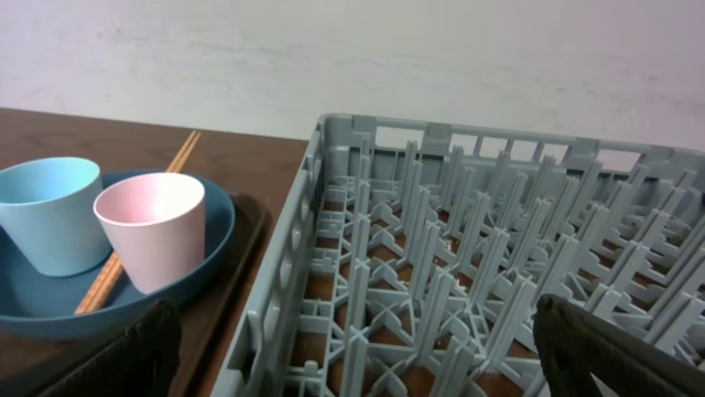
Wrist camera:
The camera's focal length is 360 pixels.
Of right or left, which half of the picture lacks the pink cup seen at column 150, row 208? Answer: right
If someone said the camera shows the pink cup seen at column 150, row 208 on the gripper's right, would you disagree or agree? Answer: disagree
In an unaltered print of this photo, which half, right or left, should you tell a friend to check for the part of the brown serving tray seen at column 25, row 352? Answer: left
